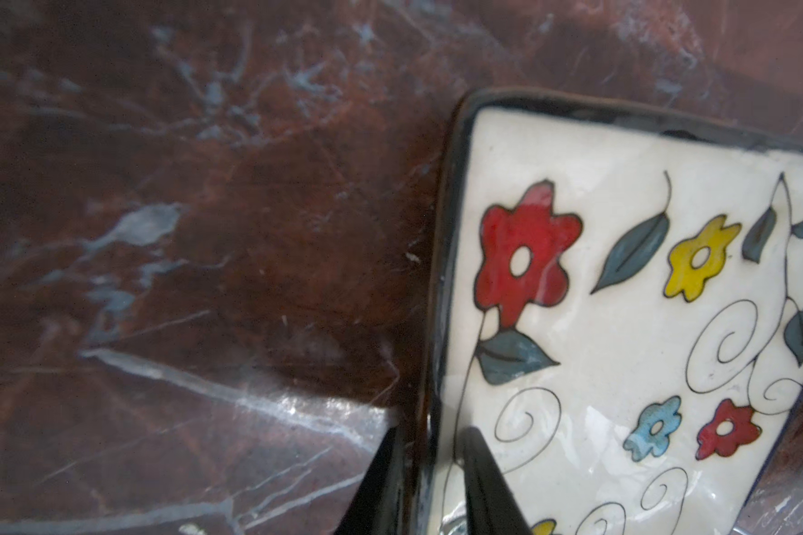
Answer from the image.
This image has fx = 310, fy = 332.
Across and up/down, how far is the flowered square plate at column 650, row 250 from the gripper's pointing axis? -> Go 3.0 inches right and 1.8 inches up.
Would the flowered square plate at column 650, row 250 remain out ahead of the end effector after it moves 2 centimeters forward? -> Yes.
